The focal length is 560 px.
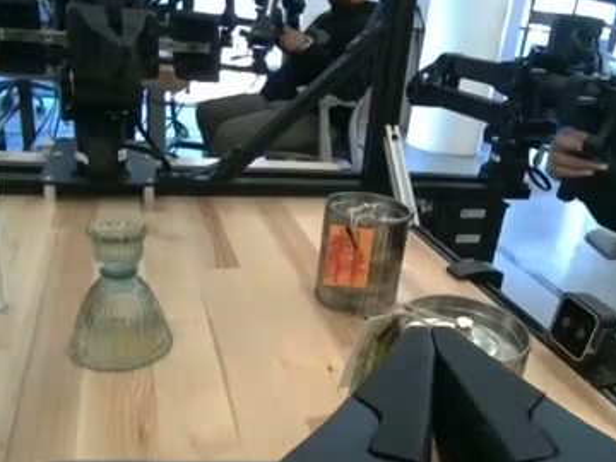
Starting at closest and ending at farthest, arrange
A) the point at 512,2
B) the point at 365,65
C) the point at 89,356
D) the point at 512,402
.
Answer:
the point at 512,402
the point at 89,356
the point at 365,65
the point at 512,2

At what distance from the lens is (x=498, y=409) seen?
6.7 centimetres

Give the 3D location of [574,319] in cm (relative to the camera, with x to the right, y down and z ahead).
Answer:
(22.8, 7.5, 44.7)

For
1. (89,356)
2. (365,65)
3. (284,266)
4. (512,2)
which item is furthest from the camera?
(512,2)

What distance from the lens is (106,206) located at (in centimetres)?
71.8

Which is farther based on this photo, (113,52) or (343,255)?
(113,52)

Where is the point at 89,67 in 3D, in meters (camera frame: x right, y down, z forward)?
(-0.198, -0.150, 0.548)

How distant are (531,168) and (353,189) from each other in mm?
329

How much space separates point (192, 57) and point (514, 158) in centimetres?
57.5

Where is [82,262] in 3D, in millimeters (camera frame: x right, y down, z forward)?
(-214, 32, 566)

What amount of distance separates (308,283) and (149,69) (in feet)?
0.84

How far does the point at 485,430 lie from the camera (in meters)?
0.07

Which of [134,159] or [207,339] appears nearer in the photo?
[207,339]

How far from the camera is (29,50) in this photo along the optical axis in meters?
0.54

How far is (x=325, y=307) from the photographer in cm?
52.2

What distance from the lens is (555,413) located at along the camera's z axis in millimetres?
65

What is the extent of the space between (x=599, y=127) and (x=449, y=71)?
381mm

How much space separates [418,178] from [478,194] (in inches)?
4.20

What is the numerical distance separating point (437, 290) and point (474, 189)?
0.38 metres

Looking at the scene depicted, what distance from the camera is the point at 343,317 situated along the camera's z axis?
50.7cm

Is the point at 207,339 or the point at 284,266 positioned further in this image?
the point at 284,266

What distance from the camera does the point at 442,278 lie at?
607mm

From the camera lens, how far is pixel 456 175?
3.061 feet
